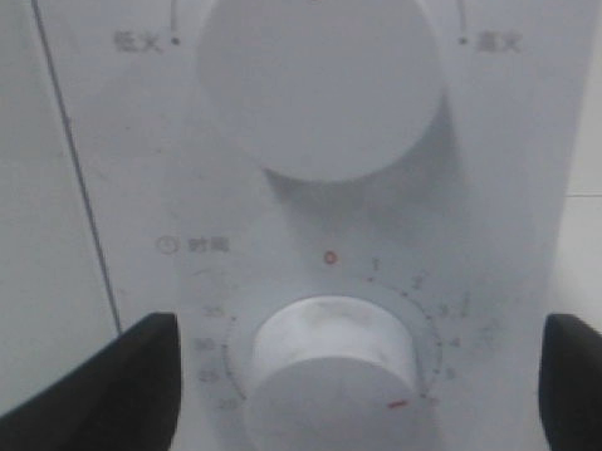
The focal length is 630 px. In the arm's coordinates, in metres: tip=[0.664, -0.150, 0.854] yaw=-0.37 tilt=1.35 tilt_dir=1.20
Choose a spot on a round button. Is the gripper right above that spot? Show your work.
Round button: pixel (329, 408)
Going straight down, the gripper lands at: (363, 356)
Gap right in the image ≈ -0.006 m
Gap up in the image ≈ -0.001 m
Image right, in the arm's axes = (cos(yaw), sin(yaw)) = (cos(-0.37), sin(-0.37)) = (0.932, -0.362)
Image up, in the arm's axes = (-sin(yaw), cos(yaw)) = (0.362, 0.932)
Move = gap right × image right + gap up × image up = -0.006 × (0.932, -0.362) + (-0.001) × (0.362, 0.932) = (-0.006, 0.001) m
Goal = tip + move = (0.664, -0.150) + (-0.006, 0.001) = (0.658, -0.149) m
Length of the move = √((-0.006)² + 0.001²) = 0.006 m
Lined up (within 0.02 m)? 0.006 < 0.02, so yes
